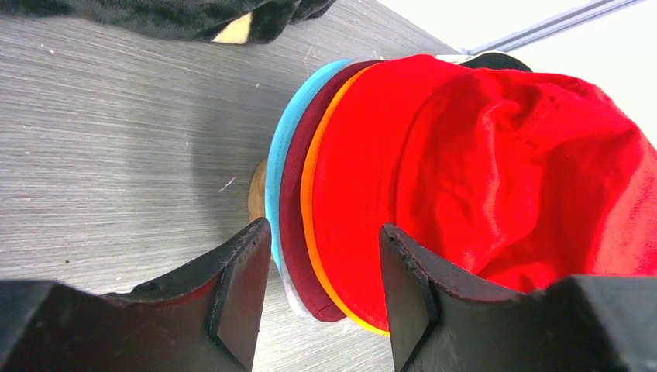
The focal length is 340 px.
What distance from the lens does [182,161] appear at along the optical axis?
12.55 inches

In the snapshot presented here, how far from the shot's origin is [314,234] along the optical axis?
22.4 cm

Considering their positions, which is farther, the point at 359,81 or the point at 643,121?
the point at 643,121

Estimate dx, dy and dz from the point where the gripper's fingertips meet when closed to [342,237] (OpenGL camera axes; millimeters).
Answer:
(12, -15, -72)

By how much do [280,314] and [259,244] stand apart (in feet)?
0.908

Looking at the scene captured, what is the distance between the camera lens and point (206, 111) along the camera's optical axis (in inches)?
13.41

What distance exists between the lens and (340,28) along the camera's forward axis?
49.6 cm

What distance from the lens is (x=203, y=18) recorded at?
0.963ft

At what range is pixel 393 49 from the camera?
583 mm

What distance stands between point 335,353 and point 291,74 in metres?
0.356

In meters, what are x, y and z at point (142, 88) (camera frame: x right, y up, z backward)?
(-0.169, 0.090, -0.302)

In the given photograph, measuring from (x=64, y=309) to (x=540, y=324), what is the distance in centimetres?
5.6

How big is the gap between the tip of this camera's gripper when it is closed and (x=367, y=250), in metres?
0.080

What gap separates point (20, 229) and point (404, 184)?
0.270 meters

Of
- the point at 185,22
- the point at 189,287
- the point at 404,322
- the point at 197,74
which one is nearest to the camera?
the point at 189,287

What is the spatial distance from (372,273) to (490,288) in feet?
0.504

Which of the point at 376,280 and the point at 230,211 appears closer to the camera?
the point at 376,280

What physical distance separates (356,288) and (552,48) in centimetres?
80.4

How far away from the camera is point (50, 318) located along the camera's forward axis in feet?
0.117

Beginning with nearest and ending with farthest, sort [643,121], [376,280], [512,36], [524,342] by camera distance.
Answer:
[524,342]
[376,280]
[643,121]
[512,36]

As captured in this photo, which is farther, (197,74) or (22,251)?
(197,74)

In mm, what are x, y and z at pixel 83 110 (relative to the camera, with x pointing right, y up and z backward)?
(-199, 63, -269)

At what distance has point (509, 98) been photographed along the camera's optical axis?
199 mm

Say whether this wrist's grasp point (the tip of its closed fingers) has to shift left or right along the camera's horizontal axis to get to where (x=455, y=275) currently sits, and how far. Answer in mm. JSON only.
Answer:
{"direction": "right", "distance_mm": 34}

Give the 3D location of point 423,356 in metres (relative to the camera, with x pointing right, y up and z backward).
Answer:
(0.023, -0.040, -0.079)

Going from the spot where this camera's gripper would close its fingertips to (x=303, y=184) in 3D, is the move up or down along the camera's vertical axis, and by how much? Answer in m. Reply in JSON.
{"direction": "up", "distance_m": 0.021}

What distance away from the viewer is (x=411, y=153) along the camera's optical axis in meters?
0.211
